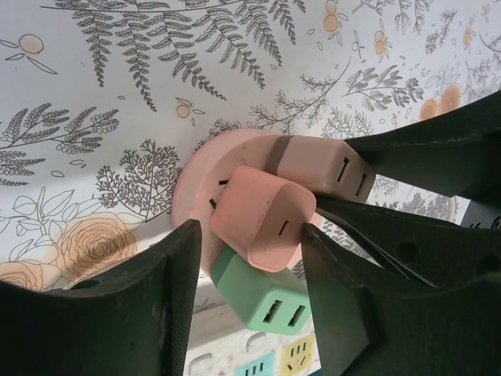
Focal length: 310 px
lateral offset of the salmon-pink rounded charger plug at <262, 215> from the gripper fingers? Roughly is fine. right: 6 millimetres
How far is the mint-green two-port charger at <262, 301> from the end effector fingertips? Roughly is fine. 35 millimetres
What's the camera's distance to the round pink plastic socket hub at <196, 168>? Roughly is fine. 172 millimetres
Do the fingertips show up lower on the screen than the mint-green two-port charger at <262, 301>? no
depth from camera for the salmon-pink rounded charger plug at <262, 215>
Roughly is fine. 137 millimetres
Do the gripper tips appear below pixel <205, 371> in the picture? no
